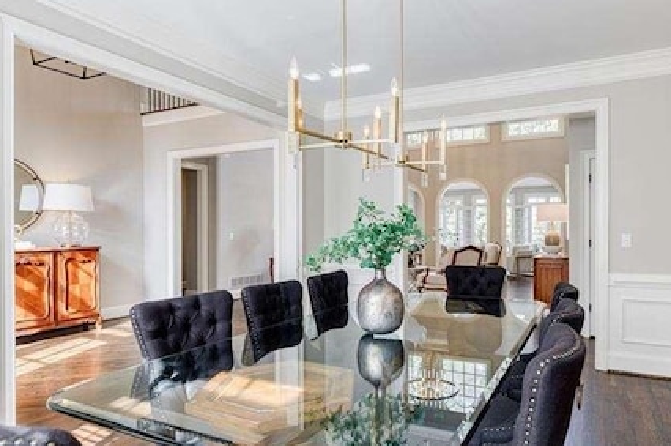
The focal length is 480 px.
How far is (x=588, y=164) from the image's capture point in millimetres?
4925

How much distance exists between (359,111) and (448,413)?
13.4ft

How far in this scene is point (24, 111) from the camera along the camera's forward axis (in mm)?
5515

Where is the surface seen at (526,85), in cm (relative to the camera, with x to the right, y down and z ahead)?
(169, -120, 416)

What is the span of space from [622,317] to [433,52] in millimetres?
2635

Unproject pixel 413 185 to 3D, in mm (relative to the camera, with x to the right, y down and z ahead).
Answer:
(2144, -1010, 12928)

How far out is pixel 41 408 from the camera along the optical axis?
10.6 ft

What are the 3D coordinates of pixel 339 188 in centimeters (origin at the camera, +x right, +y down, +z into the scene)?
(6, -37, 525)

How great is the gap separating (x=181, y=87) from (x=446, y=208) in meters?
11.5

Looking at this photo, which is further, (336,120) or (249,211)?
(249,211)

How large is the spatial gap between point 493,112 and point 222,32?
2.39 metres

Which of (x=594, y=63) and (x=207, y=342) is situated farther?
(x=594, y=63)

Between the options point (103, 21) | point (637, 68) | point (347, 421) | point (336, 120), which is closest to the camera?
point (347, 421)

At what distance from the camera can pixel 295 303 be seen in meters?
3.04

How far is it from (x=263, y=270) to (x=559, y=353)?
768 cm

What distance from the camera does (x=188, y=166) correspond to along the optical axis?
7679mm

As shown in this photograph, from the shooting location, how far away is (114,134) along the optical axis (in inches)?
251

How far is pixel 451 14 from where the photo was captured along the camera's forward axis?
313 cm

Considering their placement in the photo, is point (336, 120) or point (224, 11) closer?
point (224, 11)

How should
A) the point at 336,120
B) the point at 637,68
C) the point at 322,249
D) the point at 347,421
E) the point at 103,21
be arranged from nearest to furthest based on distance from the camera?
the point at 347,421 → the point at 322,249 → the point at 103,21 → the point at 637,68 → the point at 336,120

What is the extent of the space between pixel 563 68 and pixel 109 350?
4.85 meters

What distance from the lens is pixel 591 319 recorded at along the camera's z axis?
490cm

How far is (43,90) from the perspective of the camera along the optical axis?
5.71m
